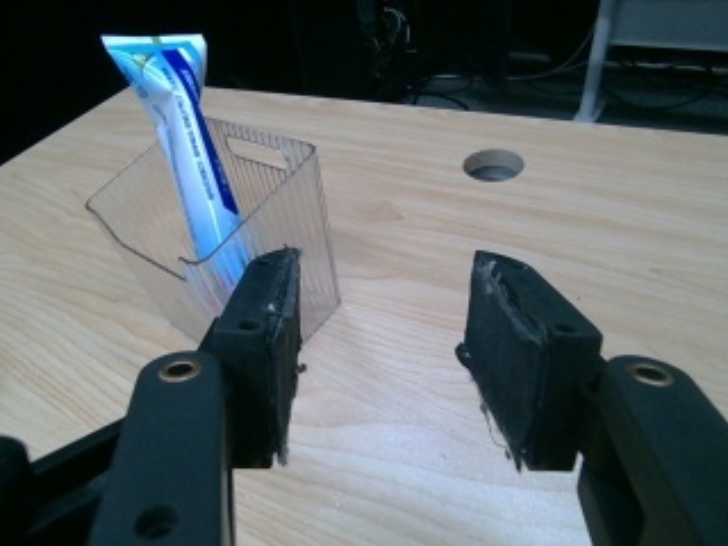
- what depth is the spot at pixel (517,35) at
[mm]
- Somewhere near 2060 millimeters.
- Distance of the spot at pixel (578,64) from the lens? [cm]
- Estimated at 184 centimeters.
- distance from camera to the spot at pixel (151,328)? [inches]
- Roughly 13 inches from the viewpoint.
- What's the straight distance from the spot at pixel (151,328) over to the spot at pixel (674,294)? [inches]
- About 13 inches apart.
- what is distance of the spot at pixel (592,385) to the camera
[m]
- Maybe 0.08 meters.
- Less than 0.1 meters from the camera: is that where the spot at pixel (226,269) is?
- No
